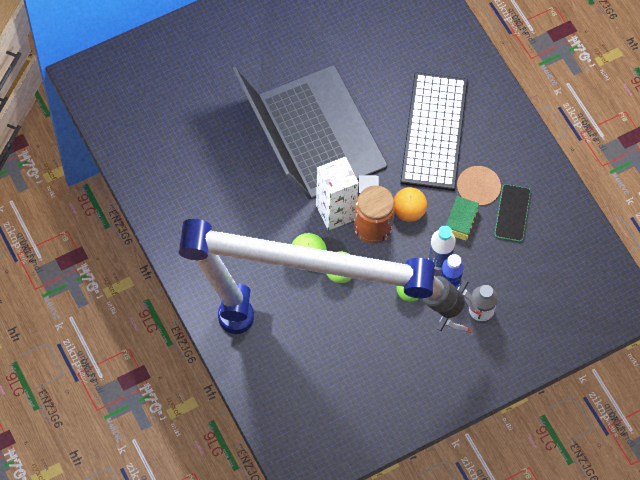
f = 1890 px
How far off is the phone at pixel (512,213) from whoever took this picture?
(1) 8.6 feet (2) 14.6 feet
2
In this photo, does the bottle at pixel (453,270) lie less than 8 feet from the point the shot was taken from?
(1) Yes (2) No
2
Quick one: depth of point (392,427)?
(1) 26.9 feet (2) 7.2 feet (3) 3.7 feet (4) 13.9 feet
4
